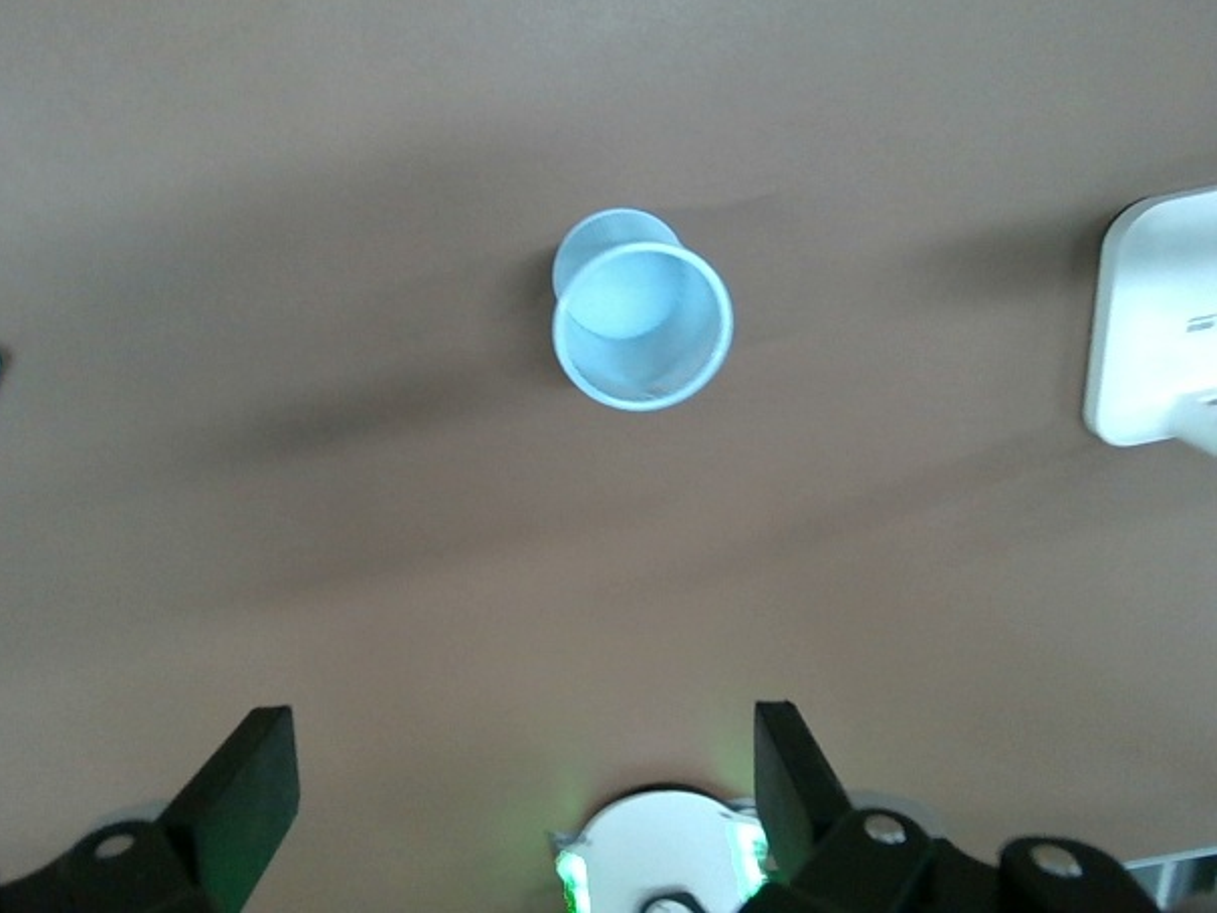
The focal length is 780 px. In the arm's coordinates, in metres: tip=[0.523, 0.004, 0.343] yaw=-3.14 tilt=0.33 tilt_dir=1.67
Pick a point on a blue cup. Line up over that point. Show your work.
Blue cup: at (645, 309)
Where the gripper would land: (533, 286)
Gap right in the image ≈ 0.068 m
Gap up in the image ≈ -0.014 m
Image right, in the arm's axes = (cos(yaw), sin(yaw)) = (cos(-3.14), sin(-3.14)) = (-1.000, -0.002)
Image up, in the arm's axes = (-sin(yaw), cos(yaw)) = (0.002, -1.000)
Move = gap right × image right + gap up × image up = 0.068 × (-1.000, -0.002) + (-0.014) × (0.002, -1.000) = (-0.068, 0.014) m
Target = tip + move = (0.523, 0.004) + (-0.068, 0.014) = (0.455, 0.018) m
Length of the move = √((-0.068)² + 0.014²) = 0.069 m
Lined up before the move (within 0.02 m)? 0.069 ≥ 0.02, so no
